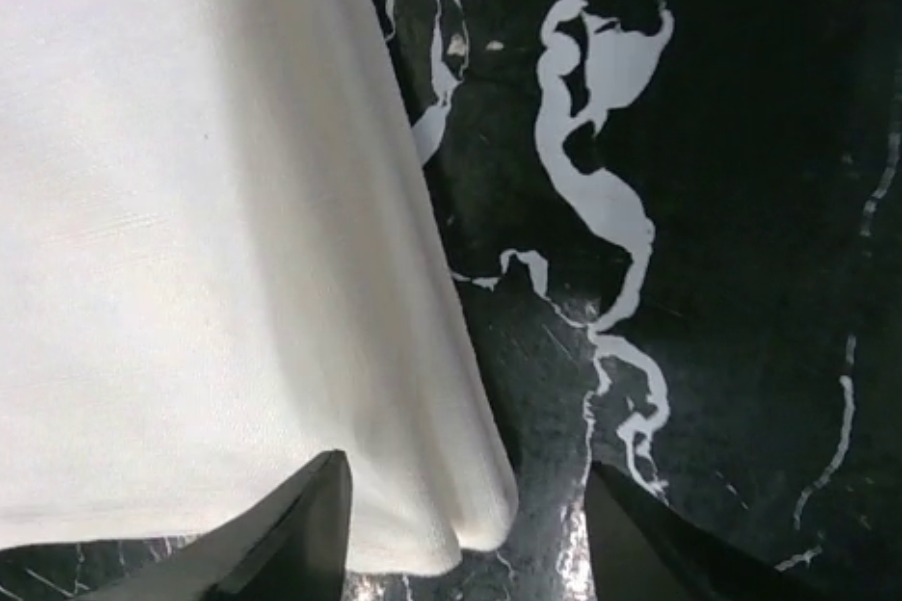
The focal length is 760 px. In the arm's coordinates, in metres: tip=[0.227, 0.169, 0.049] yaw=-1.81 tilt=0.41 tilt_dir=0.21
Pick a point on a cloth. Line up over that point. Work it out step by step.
Cloth: at (147, 278)
Where the gripper would land: (483, 415)
Error right in the image ≈ -0.083 m
Error up in the image ≈ 0.025 m
Image right, in the arm's axes = (cos(yaw), sin(yaw)) = (cos(-1.81), sin(-1.81)) = (-0.237, -0.972)
Image up, in the arm's axes = (-sin(yaw), cos(yaw)) = (0.972, -0.237)
Move = error right · image right + error up · image up = -0.083 · (-0.237, -0.972) + 0.025 · (0.972, -0.237) = (0.044, 0.075) m
Goal = tip + move = (0.227, 0.169) + (0.044, 0.075) = (0.271, 0.244) m
Distance to move = √(0.044² + 0.075²) = 0.087 m
Lined up before moving (within 0.02 m)? 0.087 ≥ 0.02, so no
